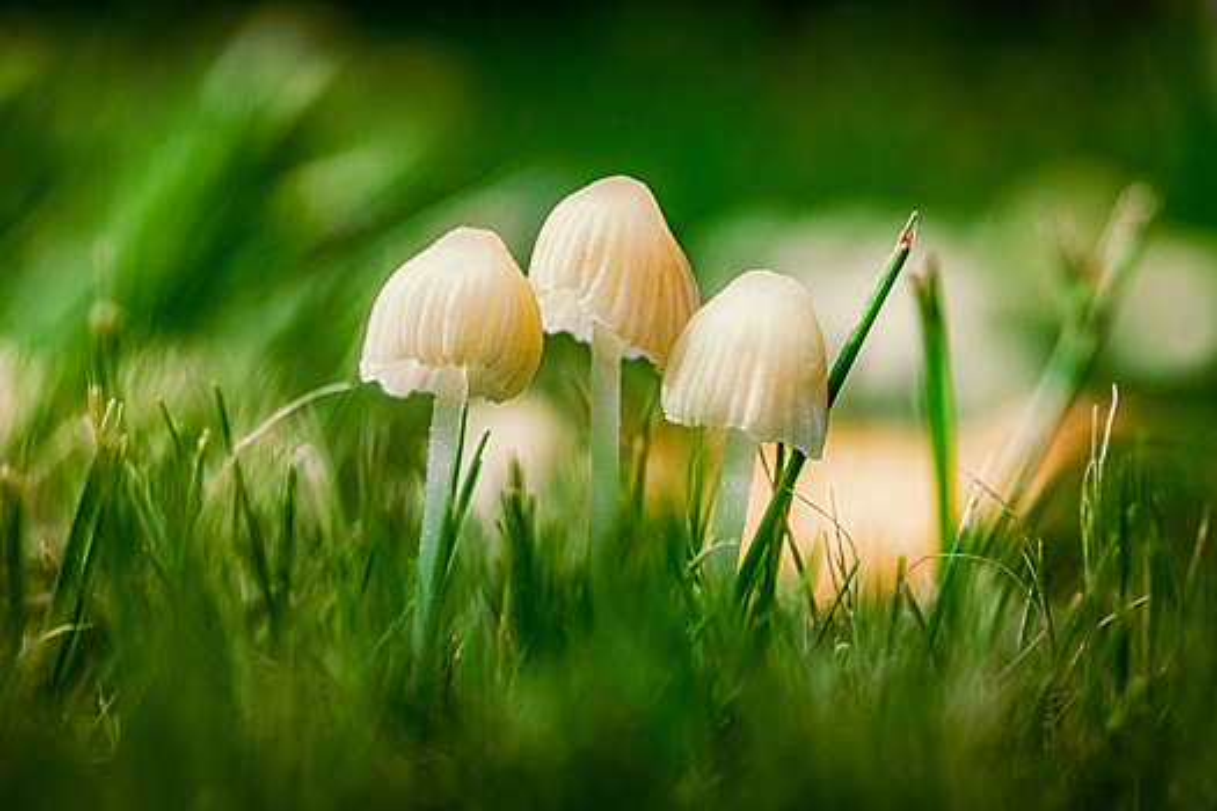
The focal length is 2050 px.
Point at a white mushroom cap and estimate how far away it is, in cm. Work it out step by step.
Location: (613, 269)
Endpoints: (566, 198), (668, 351)
Size in the image = sqrt((668 - 566)**2 + (351 - 198)**2) = 184 px
True size ~ 1.9 cm
Depth = focal length * true size / size in the image = 2050 * 1.9 / 184 = 21.2 cm
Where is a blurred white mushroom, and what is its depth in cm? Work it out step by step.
Location: (749, 383)
Endpoints: (724, 568), (766, 272)
Size in the image = sqrt((766 - 724)**2 + (568 - 272)**2) = 299 px
True size ~ 3.0 cm
Depth = focal length * true size / size in the image = 2050 * 3.0 / 299 = 20.6 cm
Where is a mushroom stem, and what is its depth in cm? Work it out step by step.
Location: (436, 503)
Endpoints: (420, 659), (450, 369)
Size in the image = sqrt((450 - 420)**2 + (659 - 369)**2) = 292 px
True size ~ 3.0 cm
Depth = focal length * true size / size in the image = 2050 * 3.0 / 292 = 21.1 cm
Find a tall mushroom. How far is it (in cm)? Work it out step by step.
Location: (453, 362)
Endpoints: (416, 649), (467, 228)
Size in the image = sqrt((467 - 416)**2 + (649 - 228)**2) = 424 px
True size ~ 4.2 cm
Depth = focal length * true size / size in the image = 2050 * 4.2 / 424 = 20.3 cm
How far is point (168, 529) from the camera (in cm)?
21.0
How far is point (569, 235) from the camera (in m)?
0.210
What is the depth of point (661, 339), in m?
0.212
